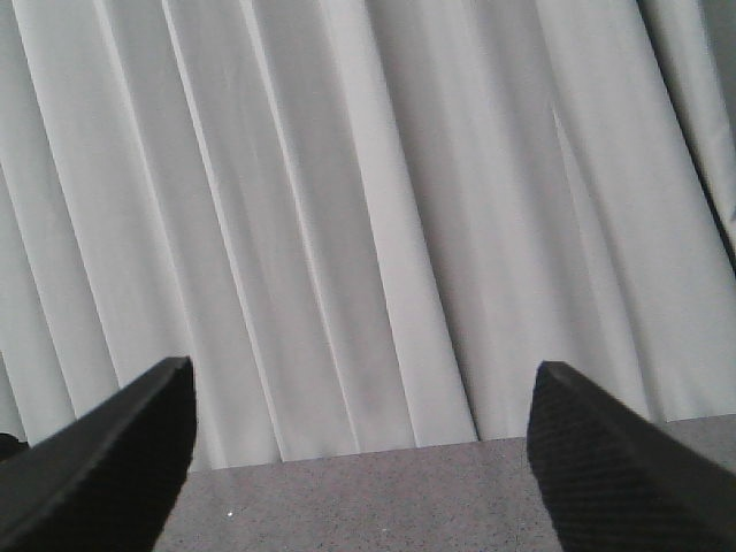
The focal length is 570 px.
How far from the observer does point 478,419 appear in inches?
33.14

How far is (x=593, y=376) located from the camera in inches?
30.75

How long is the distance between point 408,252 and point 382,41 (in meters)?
0.286

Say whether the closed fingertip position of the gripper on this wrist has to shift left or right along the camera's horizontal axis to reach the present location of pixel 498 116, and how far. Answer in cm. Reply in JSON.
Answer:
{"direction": "right", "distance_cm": 16.2}

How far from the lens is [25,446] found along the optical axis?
56.1cm

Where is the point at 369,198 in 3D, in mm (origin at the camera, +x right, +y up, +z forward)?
(4, 82, 808)

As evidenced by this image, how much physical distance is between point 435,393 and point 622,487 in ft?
2.569

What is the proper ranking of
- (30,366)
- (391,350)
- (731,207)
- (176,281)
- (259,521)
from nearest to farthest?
(731,207), (259,521), (391,350), (176,281), (30,366)

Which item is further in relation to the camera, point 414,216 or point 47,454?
point 414,216

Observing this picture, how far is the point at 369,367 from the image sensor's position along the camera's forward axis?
2.899 ft

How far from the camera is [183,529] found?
81.2 centimetres

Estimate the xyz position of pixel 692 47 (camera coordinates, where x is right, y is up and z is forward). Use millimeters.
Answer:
(351, 224, 617)

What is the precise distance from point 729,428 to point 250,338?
674 millimetres

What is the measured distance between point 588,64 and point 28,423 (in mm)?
1147

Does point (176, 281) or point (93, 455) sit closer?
point (93, 455)

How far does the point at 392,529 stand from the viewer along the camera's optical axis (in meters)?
0.667

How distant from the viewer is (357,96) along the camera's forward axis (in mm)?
768

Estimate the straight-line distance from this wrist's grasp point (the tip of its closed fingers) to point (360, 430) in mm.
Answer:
815

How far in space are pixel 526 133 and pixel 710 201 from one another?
0.225 meters

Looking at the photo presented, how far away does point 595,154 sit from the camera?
697 millimetres

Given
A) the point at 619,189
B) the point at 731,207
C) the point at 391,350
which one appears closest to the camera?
the point at 731,207

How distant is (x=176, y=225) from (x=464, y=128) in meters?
0.479

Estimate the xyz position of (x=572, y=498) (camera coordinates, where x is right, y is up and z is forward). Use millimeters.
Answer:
(36, -42, 100)

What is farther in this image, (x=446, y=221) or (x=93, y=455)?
(x=446, y=221)

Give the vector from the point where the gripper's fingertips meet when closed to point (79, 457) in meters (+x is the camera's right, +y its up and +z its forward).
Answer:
(-0.039, 0.003, -0.042)

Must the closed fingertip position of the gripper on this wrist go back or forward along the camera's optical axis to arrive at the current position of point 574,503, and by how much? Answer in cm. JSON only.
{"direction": "back", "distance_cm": 2.2}

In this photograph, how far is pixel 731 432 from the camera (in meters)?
0.673
